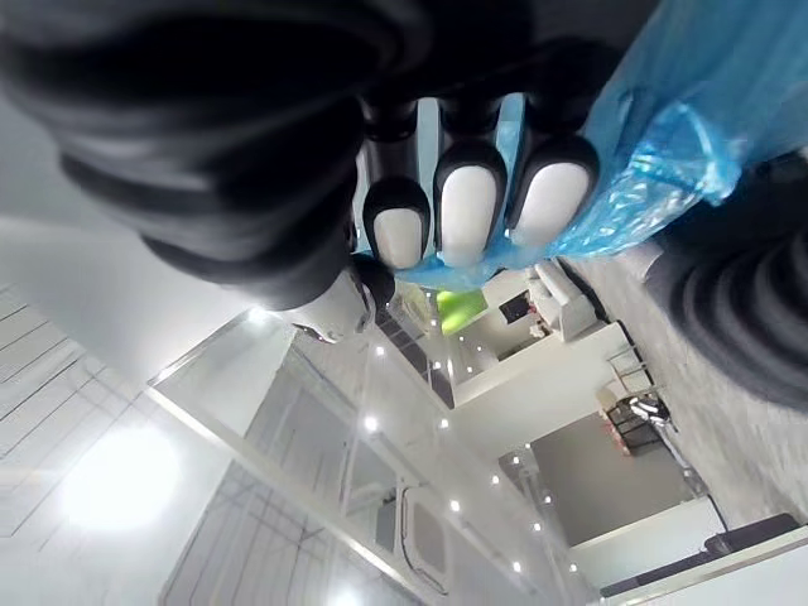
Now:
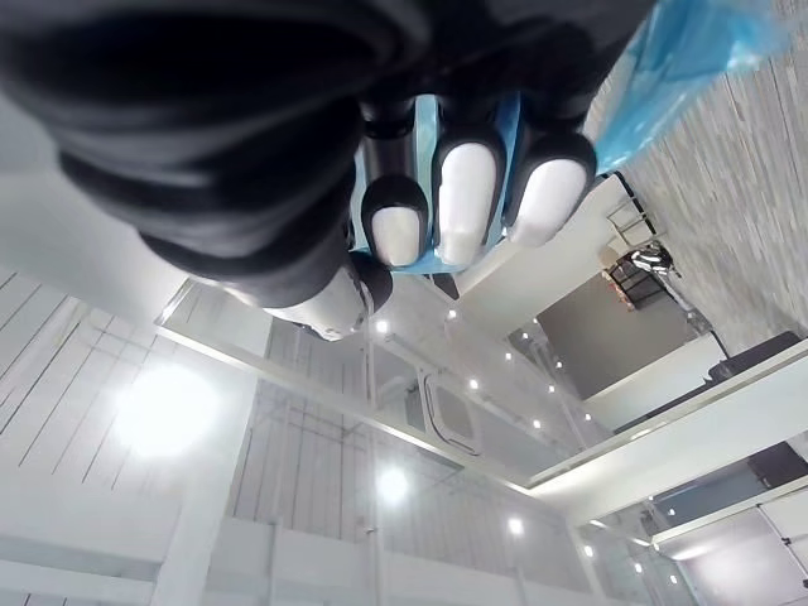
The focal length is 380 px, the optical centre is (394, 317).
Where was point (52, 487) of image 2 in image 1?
out of view
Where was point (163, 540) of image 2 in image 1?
out of view
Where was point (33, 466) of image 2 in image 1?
out of view
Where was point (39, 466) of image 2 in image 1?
out of view
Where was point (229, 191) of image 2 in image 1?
on the gripper
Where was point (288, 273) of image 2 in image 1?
on the gripper
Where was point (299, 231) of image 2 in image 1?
on the gripper
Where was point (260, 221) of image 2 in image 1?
on the gripper
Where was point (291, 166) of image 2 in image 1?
on the gripper
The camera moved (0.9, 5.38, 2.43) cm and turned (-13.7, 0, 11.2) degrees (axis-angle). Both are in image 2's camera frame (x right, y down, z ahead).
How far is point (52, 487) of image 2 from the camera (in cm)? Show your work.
In image 1: out of view, so can't triangulate
Estimated depth: about 133.0 cm
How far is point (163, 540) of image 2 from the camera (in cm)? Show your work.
In image 1: out of view, so can't triangulate
Estimated depth: about 144.0 cm
